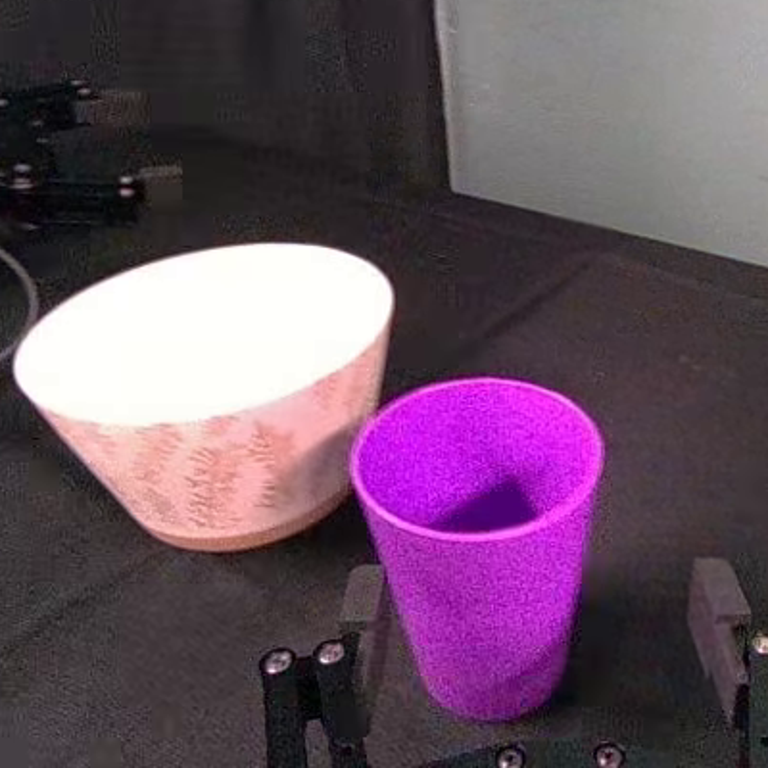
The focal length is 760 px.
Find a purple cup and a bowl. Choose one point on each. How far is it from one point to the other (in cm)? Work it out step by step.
Purple cup: pixel (473, 538), depth ≈ 16.8 cm
Bowl: pixel (219, 450), depth ≈ 23.5 cm
Offset across the image ≈ 8.1 cm
Depth offset = 23.5 − 16.8 = 6.7 cm
Distance = √(offset across the image² + depth offset²) = √(8.1² + 6.7²) = 10.5 cm
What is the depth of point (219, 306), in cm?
33.9
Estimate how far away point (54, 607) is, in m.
0.26
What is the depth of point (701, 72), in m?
0.75
